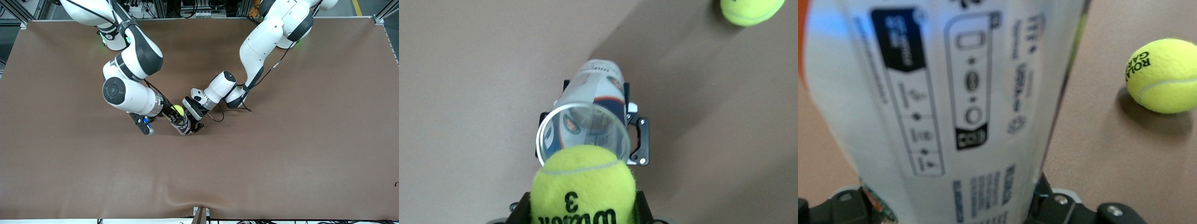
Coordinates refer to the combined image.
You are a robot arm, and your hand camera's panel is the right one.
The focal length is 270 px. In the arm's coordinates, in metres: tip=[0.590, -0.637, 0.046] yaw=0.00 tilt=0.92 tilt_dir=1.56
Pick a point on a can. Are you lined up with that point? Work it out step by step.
Can: at (955, 83)
Spot straight below the gripper: (965, 211)
Offset right in the picture ≈ 0.007 m, ignoring height (the point only appears left of the landing spot because of the viewpoint)
Offset up in the picture ≈ -0.041 m, ignoring height (the point only appears above the landing spot because of the viewpoint)
Picture right, in the arm's axes = (cos(yaw), sin(yaw)) = (cos(0.00), sin(0.00)) = (1.000, 0.000)
Picture up, in the arm's axes = (-sin(yaw), cos(yaw)) = (0.000, 1.000)
Move = offset right × picture right + offset up × picture up = 0.007 × (1.000, 0.000) + (-0.041) × (0.000, 1.000) = (0.007, -0.041) m
Target = tip + move = (0.590, -0.637) + (0.007, -0.041) = (0.597, -0.678) m
Length of the move = √(0.007² + (-0.041)²) = 0.042 m
Lined up (within 0.02 m)? 0.042 ≥ 0.02, so no
